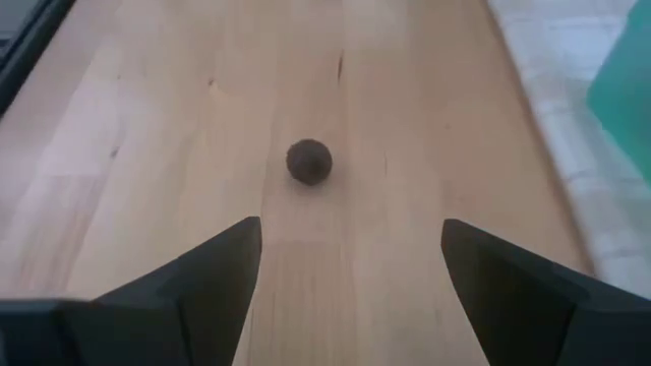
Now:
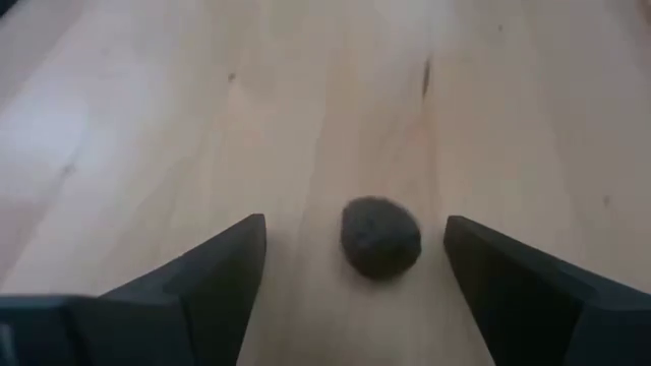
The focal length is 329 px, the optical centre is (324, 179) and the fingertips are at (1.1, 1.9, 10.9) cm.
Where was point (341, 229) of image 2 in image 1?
[287, 161]
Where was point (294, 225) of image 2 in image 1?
[262, 165]
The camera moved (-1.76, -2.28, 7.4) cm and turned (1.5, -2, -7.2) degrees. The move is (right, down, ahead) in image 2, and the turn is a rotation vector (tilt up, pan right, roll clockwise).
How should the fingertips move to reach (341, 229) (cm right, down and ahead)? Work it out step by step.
Same point in image 1: (287, 161)
Lens distortion: small
With the camera's turn undone = (287, 161) rotated by (-1.5, 2, 7.2) degrees = (301, 166)
Shift in y = 166 - 229 = -63 px
Pixels from centre = 166 - 179 = -13 px
Depth = (focal length * move down - pixels from centre * move ahead) / shift = (329 * (-2.28) - (-13) * 7.4) / (-63) = (-750.12 - (-96.2)) / (-63) = -653.92 / (-63) = 10.4 cm
Right of the camera = (x - centre x) * depth / focal length = (341 - 324) * 10.4 / 329 = 0.5 cm
Down from the camera = (y - centre y) * depth / focal length = (229 - 179) * 10.4 / 329 = 1.6 cm
Offset = (right, down, depth) - fingertips = (0.5, 1.6, 10.4) - (1.1, 1.9, 10.9) = (-0.6, -0.3, -0.5) cm
Between the fingers? yes
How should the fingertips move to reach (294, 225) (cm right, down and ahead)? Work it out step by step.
Same point in image 1: (262, 165)
Lens distortion: small
With the camera's turn undone = (262, 165) rotated by (-1.5, 2, 7.2) degrees = (276, 167)
Shift in y = 167 - 225 = -58 px
Pixels from centre = 167 - 179 = -12 px
Depth = (focal length * move down - pixels from centre * move ahead) / shift = (329 * (-2.28) - (-12) * 7.4) / (-58) = (-750.12 - (-88.8)) / (-58) = -661.32 / (-58) = 11.4 cm
Right of the camera = (x - centre x) * depth / focal length = (294 - 324) * 11.4 / 329 = -1.0 cm
Down from the camera = (y - centre y) * depth / focal length = (225 - 179) * 11.4 / 329 = 1.6 cm
Offset = (right, down, depth) - fingertips = (-1.0, 1.6, 11.4) - (1.1, 1.9, 10.9) = (-2.1, -0.3, 0.5) cm
Between the fingers? maybe
